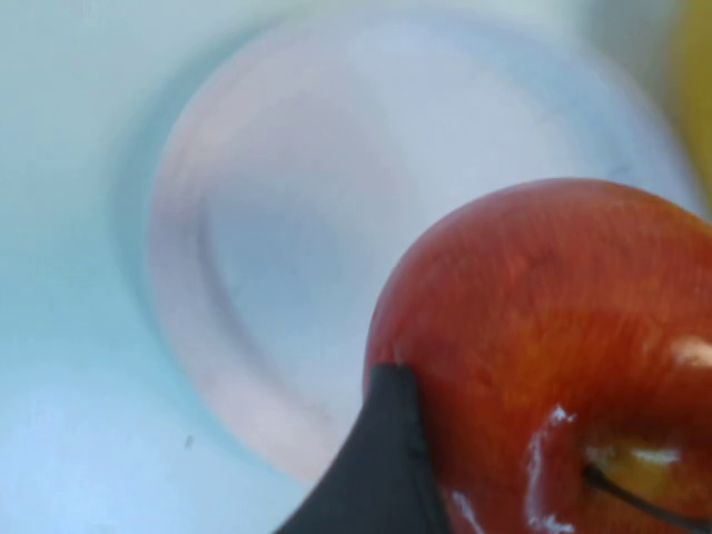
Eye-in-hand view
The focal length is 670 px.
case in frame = No.
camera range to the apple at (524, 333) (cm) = 10.0
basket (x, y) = Not visible.
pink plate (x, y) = (257, 257)
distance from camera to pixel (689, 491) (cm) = 10.1
